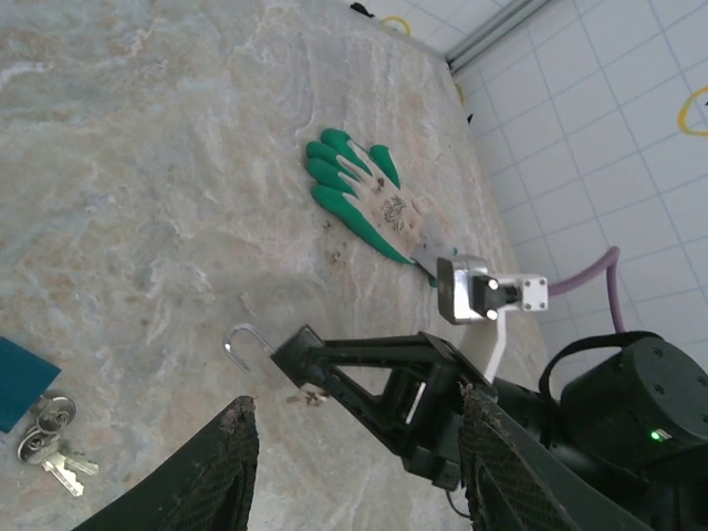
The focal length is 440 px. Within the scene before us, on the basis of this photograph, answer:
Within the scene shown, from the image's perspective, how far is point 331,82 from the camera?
51.2 cm

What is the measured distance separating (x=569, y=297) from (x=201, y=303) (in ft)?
2.019

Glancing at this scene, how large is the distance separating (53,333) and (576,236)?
0.709 metres

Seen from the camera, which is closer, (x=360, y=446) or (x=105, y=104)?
(x=105, y=104)

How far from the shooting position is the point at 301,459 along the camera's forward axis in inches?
13.01

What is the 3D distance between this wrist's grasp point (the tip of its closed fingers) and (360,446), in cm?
30.1

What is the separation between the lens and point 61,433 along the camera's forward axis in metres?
0.237

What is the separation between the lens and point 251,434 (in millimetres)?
91

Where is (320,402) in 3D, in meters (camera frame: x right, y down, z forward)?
(-0.025, 0.102, 0.331)

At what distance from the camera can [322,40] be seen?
52.9 cm

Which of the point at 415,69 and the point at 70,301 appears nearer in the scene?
the point at 70,301

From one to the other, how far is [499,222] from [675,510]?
0.500 metres

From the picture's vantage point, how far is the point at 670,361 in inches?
9.41

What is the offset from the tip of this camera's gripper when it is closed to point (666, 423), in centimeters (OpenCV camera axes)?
(15.4, 4.4, 11.6)

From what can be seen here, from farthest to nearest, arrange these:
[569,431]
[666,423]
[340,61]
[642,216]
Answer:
[642,216]
[340,61]
[569,431]
[666,423]

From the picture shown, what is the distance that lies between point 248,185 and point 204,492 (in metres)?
0.341

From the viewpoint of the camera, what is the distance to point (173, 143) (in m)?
0.345

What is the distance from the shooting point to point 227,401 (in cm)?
30.7

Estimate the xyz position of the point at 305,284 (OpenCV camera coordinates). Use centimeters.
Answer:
(-4.2, 1.5, 38.8)

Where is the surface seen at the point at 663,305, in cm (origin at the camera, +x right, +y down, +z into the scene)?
(45.2, 5.6, 62.5)

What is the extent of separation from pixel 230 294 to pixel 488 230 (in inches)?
17.62

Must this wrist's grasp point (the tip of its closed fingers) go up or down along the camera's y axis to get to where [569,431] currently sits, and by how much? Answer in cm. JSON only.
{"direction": "down", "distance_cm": 6.5}

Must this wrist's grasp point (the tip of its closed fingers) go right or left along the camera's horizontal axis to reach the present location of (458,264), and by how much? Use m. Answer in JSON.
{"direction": "right", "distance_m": 0.064}

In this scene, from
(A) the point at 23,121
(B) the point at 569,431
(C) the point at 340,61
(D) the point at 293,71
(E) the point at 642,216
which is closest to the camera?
(B) the point at 569,431

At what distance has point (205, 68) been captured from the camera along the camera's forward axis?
39.1 centimetres

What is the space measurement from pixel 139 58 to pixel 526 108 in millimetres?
627

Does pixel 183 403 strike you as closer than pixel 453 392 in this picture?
No
